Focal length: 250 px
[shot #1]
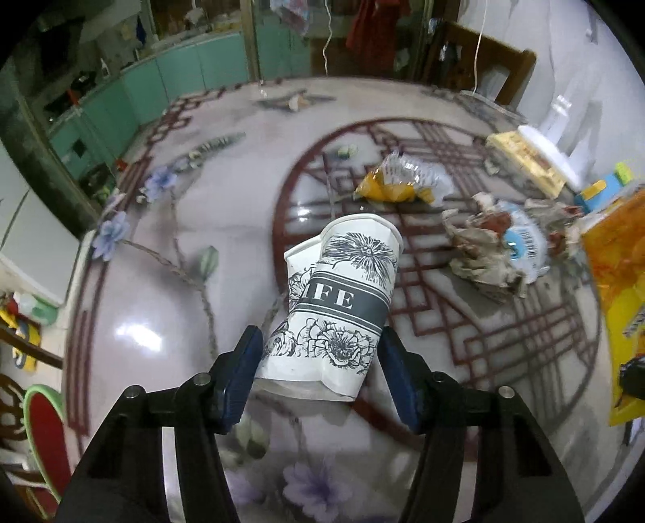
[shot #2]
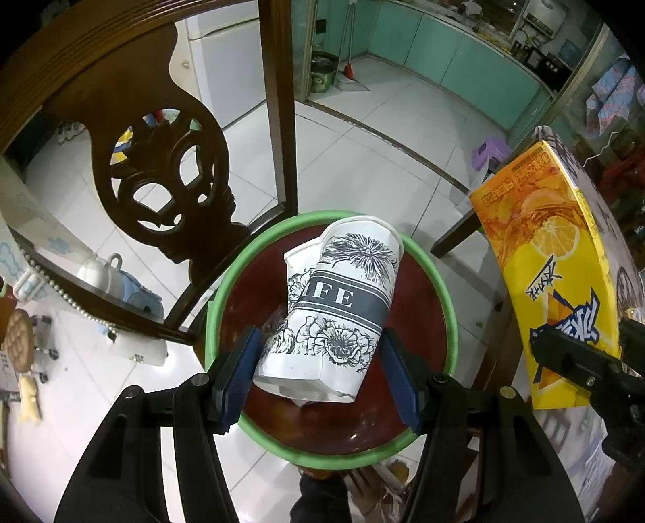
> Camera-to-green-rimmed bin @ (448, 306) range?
22.4 centimetres
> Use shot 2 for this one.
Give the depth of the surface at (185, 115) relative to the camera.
19.6 centimetres
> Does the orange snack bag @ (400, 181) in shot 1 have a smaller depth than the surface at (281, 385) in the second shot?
no
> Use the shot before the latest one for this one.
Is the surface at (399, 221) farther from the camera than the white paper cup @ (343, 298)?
yes
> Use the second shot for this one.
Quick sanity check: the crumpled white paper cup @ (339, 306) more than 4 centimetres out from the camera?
yes
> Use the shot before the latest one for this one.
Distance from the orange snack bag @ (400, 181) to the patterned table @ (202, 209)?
18.3 centimetres
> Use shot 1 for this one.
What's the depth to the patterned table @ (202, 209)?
21.6 centimetres
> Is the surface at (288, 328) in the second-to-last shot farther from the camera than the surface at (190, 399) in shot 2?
yes
